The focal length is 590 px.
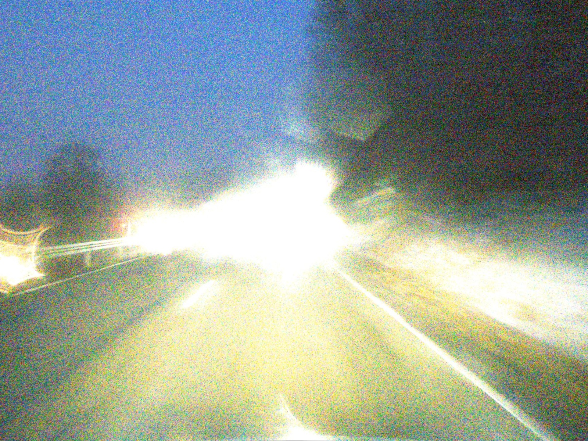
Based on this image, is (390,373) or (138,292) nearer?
(390,373)

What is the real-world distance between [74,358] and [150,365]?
39.1 inches

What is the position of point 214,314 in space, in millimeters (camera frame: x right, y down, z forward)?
(-1253, 1409, 9316)

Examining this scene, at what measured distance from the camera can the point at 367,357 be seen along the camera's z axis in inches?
267

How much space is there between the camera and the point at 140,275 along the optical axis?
15.6 metres

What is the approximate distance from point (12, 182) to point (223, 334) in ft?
125

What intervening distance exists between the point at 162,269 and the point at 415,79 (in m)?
10.3

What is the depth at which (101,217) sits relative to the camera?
210 ft

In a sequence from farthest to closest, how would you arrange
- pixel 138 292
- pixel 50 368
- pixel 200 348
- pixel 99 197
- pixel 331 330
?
pixel 99 197
pixel 138 292
pixel 331 330
pixel 200 348
pixel 50 368

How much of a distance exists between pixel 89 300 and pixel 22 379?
5364 millimetres

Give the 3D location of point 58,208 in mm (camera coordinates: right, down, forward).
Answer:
(-24306, -1188, 61269)

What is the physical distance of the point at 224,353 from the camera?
6.91 meters

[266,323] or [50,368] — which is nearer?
[50,368]

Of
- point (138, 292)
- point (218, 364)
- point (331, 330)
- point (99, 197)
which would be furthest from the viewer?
point (99, 197)

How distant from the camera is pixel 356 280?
1487 cm

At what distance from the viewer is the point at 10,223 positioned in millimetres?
41283

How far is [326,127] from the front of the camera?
45658mm

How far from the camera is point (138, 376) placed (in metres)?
5.88

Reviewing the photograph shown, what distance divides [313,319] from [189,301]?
110 inches

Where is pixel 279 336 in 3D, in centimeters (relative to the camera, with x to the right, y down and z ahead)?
(-19, 146, 782)

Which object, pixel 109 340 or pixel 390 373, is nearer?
pixel 390 373

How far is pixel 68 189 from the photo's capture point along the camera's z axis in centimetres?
6318

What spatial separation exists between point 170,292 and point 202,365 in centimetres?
638
